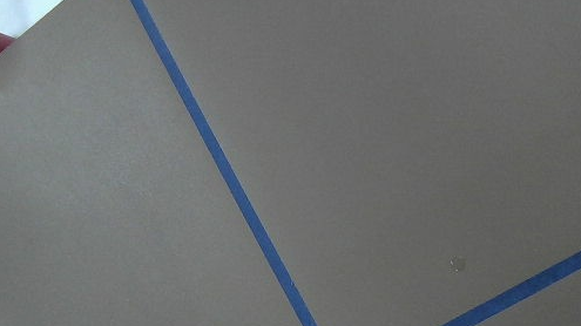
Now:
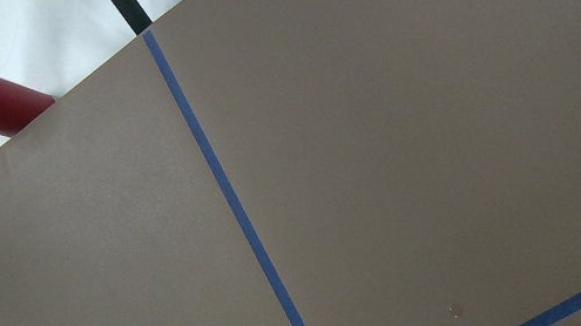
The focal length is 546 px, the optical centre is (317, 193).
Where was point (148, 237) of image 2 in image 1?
[121, 187]
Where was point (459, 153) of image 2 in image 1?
[464, 91]
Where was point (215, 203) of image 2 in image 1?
[194, 149]
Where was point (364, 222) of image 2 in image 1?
[358, 168]
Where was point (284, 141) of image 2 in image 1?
[270, 80]
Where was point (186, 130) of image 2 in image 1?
[160, 69]
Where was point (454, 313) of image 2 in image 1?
[456, 267]
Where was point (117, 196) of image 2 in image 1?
[87, 143]
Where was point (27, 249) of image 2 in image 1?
out of view
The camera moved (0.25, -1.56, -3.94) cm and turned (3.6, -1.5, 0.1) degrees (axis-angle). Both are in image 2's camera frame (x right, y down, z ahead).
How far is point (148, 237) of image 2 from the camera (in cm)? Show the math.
Same point in image 1: (121, 187)
Lens distortion: small
Without the rotation = (121, 187) rotated by (-3.6, 1.5, -0.1) degrees = (137, 222)
Parallax in y = 222 - 237 = -15 px
Pixels from centre = 222 - 193 = 29 px
Depth = (focal length * move down - pixels from centre * move ahead) / parallax = (546 * (-1.56) - 29 * (-3.94)) / (-15) = (-851.76 - (-114.26)) / (-15) = -737.5 / (-15) = 49.2 cm
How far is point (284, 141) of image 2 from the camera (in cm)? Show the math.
Same point in image 1: (270, 80)
Lens distortion: small
Without the rotation = (270, 80) rotated by (-3.6, 1.5, -0.1) degrees = (285, 116)
Parallax in y = 116 - 141 = -25 px
Pixels from centre = 116 - 193 = -77 px
Depth = (focal length * move down - pixels from centre * move ahead) / parallax = (546 * (-1.56) - (-77) * (-3.94)) / (-25) = (-851.76 - 303.38) / (-25) = -1155.14 / (-25) = 46.2 cm
